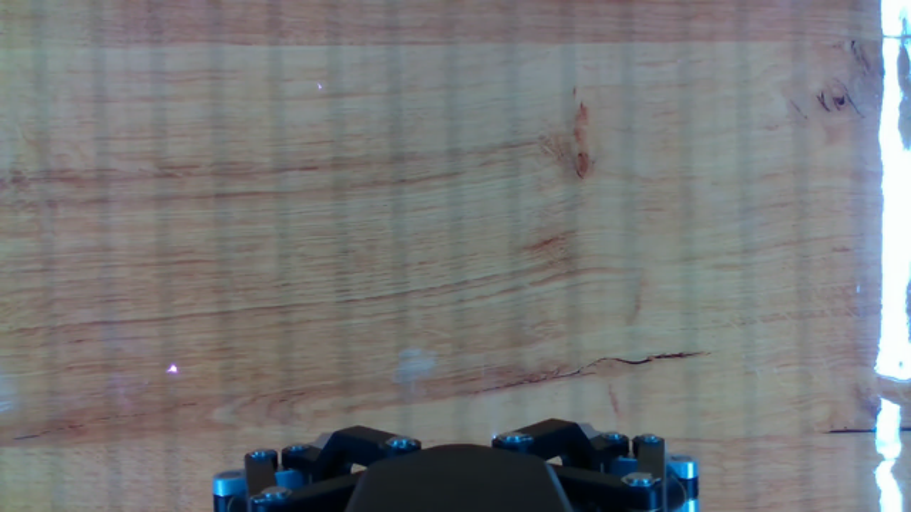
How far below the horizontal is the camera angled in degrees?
Approx. 89°.
